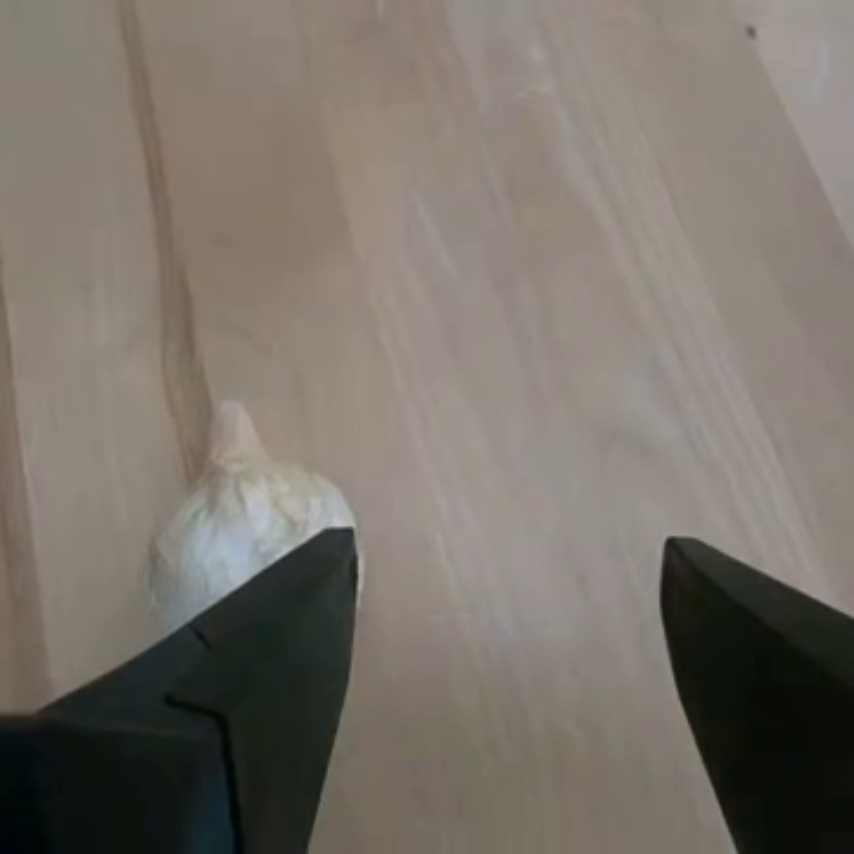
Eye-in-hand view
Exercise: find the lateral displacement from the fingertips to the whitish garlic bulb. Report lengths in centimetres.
Left 4.6cm.
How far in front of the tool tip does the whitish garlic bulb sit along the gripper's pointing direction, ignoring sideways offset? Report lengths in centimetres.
About 3.8cm.
